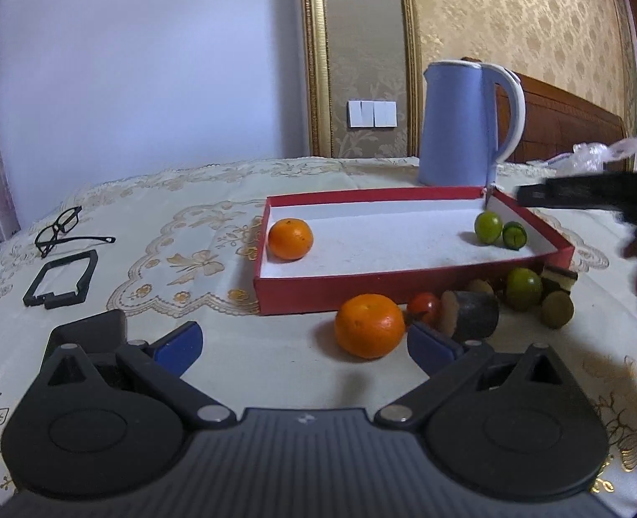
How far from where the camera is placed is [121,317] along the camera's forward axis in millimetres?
217

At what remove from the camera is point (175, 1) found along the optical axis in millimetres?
684

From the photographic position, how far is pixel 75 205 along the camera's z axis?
54.5cm

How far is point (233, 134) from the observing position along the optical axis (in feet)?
3.150

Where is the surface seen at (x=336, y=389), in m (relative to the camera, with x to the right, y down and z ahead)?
(0.011, 0.078, 0.175)

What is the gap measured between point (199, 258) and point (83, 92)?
981 millimetres

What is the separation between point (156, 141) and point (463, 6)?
132.7 cm

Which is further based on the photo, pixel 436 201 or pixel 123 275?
pixel 436 201

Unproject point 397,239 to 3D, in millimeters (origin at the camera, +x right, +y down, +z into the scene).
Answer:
(88, -22, 341)

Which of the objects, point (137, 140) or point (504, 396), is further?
point (137, 140)

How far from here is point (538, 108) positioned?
3.454ft

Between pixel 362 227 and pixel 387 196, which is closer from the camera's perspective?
pixel 362 227

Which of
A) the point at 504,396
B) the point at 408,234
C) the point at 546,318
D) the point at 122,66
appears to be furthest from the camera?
the point at 122,66

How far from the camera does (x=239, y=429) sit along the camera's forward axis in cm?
5.7

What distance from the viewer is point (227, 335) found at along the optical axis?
217 millimetres

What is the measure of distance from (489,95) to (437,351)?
503 mm

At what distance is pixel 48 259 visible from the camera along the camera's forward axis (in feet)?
1.073

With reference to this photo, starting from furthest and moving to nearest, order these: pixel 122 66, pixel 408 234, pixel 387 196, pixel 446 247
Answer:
pixel 122 66 > pixel 387 196 > pixel 408 234 > pixel 446 247

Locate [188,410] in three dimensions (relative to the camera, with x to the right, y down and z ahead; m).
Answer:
(-0.030, 0.035, 0.062)

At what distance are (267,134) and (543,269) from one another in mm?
955

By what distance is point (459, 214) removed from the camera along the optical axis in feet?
1.294

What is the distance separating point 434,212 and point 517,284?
8.12 inches

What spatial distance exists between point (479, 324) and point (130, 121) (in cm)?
110.9
